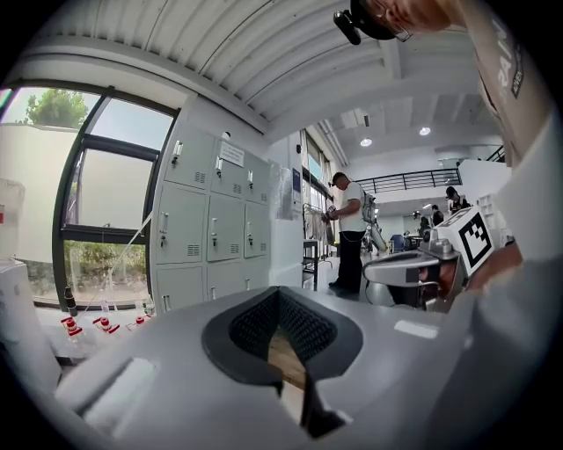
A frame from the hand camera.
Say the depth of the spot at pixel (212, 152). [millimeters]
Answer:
Roughly 808mm from the viewpoint.
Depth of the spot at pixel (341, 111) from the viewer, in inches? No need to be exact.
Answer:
The camera is 52in from the spot at pixel (341, 111).
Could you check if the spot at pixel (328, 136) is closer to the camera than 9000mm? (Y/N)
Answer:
Y
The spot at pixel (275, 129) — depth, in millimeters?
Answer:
Maybe 1830mm.
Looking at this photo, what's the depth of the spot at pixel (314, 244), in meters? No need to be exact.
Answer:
Approximately 2.23m.
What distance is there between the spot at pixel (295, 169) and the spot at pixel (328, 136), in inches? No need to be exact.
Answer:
~165in
